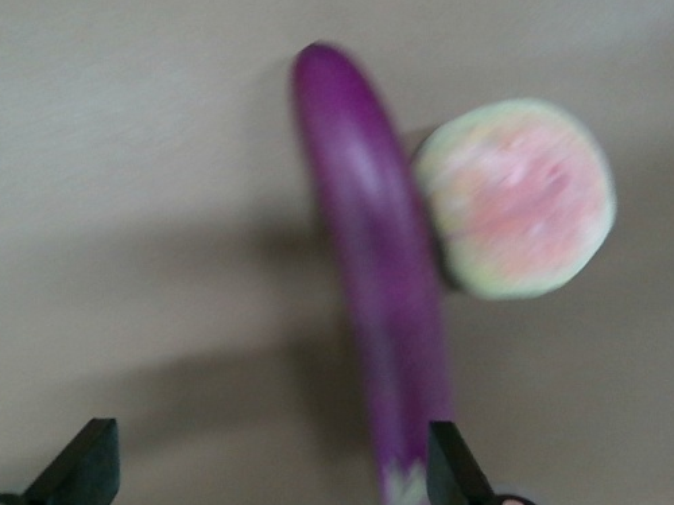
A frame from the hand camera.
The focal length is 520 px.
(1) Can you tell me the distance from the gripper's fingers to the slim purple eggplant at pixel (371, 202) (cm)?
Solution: Roughly 8.1 cm
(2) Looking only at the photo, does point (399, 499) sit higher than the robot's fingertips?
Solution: No
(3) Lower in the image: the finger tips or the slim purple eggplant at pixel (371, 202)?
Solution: The finger tips
